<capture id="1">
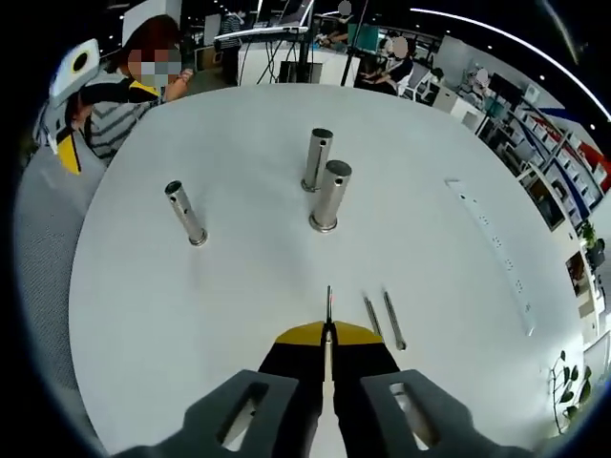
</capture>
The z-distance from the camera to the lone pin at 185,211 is thirteen centimetres.
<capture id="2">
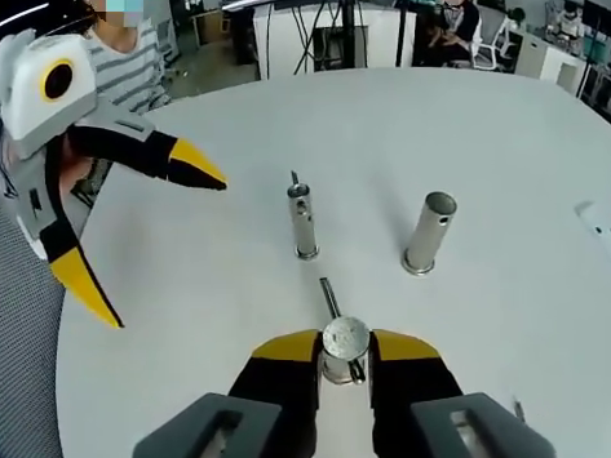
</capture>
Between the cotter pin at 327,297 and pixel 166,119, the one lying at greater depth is pixel 166,119.
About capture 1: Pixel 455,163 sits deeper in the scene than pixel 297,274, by eighteen centimetres.
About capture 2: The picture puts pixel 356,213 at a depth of twenty-three centimetres.
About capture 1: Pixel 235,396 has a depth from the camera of four centimetres.
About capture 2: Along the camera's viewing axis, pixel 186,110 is forty-one centimetres out.
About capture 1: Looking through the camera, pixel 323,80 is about one hundred fifty centimetres away.
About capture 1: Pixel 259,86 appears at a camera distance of forty-one centimetres.
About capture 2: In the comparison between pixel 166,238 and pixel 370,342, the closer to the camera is pixel 370,342.
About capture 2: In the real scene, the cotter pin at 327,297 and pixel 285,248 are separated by five centimetres, point to point.
